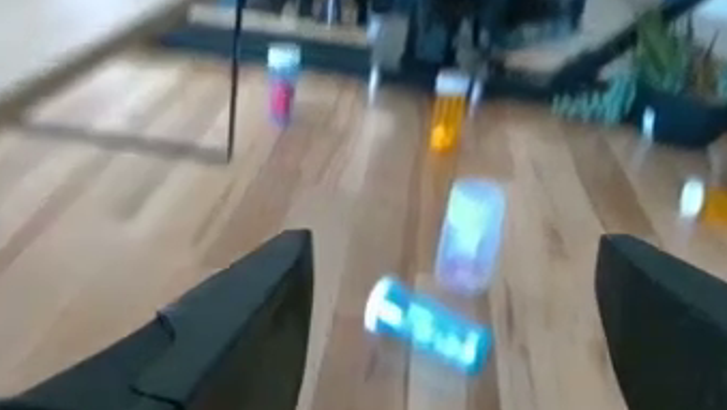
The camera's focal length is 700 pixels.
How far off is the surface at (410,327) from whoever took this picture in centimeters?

36.2 cm

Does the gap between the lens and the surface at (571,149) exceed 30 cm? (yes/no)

yes

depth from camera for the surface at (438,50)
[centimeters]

71.7 cm

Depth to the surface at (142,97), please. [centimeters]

62.7 cm

